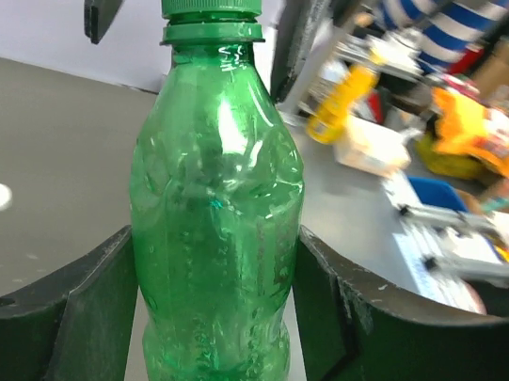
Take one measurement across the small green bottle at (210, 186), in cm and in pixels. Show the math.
Real size ≈ 5.8 cm
Edges: (129, 186), (304, 186)
Size in the image = 304 - 129 = 175 px
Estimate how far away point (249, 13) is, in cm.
10.8
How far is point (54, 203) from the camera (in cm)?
50.9
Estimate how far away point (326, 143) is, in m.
0.841
